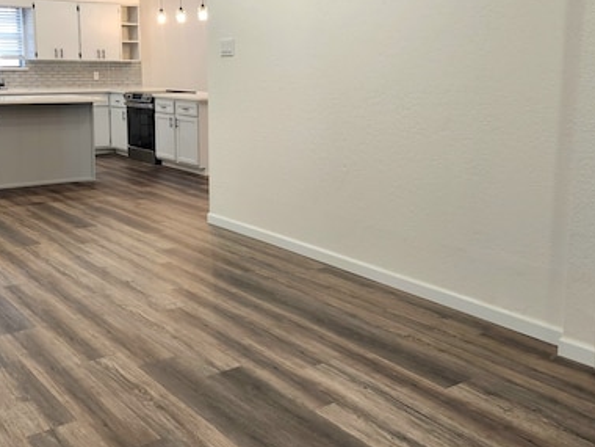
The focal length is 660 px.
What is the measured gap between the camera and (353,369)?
2792 millimetres

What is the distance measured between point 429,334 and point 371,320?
30cm

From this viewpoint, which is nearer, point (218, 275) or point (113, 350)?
point (113, 350)

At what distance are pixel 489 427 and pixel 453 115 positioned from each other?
155 centimetres

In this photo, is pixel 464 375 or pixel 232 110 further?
pixel 232 110

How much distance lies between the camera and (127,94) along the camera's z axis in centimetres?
866

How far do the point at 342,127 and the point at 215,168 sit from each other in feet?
4.99

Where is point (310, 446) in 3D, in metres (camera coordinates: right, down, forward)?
(0.04, 0.73, 2.24)

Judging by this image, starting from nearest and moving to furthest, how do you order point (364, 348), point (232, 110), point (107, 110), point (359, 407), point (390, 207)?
point (359, 407) < point (364, 348) < point (390, 207) < point (232, 110) < point (107, 110)

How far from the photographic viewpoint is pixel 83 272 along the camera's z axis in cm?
398

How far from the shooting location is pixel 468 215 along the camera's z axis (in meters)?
3.33

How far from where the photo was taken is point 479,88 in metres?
3.16

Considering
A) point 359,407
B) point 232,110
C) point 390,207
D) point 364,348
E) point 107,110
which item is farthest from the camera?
point 107,110

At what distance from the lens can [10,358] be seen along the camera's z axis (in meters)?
2.83

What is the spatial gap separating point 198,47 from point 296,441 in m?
8.50

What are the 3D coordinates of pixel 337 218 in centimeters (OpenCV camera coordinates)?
(24, -3, 411)

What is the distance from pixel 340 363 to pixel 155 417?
83 cm

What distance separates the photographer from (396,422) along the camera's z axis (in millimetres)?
2395

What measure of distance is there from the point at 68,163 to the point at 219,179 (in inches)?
103

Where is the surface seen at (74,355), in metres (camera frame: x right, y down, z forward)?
(-0.97, 0.57, 2.87)

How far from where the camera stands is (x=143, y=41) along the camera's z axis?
956 centimetres

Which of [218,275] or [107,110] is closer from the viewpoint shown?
[218,275]

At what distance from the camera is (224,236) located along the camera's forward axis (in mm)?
4910
